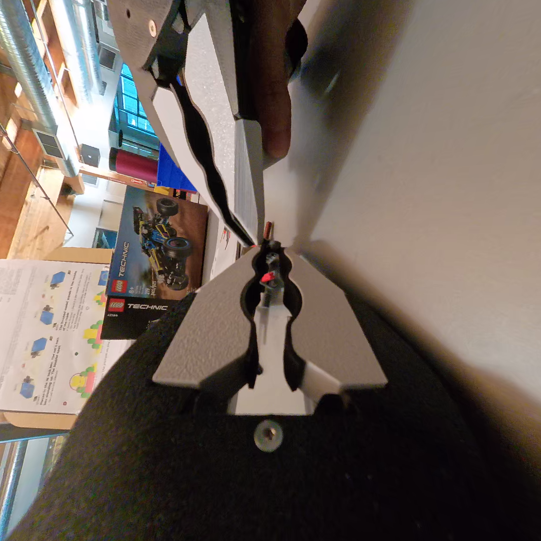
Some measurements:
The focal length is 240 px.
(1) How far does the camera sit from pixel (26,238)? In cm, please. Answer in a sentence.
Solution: The range from the camera to pixel (26,238) is 496.6 cm.
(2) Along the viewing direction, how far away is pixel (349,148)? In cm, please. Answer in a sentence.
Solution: The distance from the camera to pixel (349,148) is 12.8 cm.
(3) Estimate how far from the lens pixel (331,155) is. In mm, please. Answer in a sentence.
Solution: Seen from the camera, pixel (331,155) lies at a depth of 142 mm.
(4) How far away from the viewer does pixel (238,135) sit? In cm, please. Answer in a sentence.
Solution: Looking through the camera, pixel (238,135) is about 11.2 cm away.
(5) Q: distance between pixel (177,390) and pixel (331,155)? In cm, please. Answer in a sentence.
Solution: The 3D distance between pixel (177,390) and pixel (331,155) comes to 14.2 cm.
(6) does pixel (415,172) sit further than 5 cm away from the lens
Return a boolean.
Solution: true
